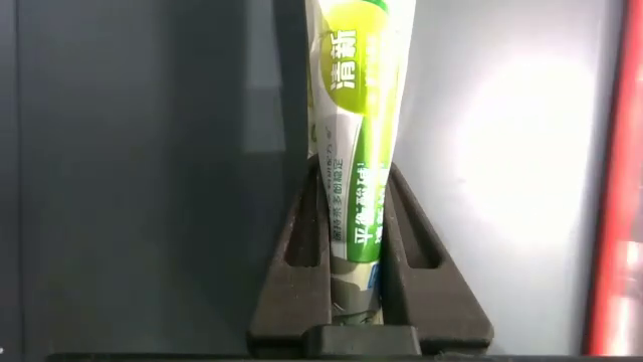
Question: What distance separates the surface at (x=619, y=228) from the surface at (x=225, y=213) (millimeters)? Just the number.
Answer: 171

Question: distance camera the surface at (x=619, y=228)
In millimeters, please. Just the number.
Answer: 135

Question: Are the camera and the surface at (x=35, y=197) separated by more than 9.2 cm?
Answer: yep

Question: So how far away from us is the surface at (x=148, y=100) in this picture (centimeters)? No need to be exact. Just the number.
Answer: 16

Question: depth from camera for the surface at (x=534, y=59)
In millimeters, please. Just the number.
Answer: 134

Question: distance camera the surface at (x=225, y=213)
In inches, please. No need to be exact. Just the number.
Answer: 6

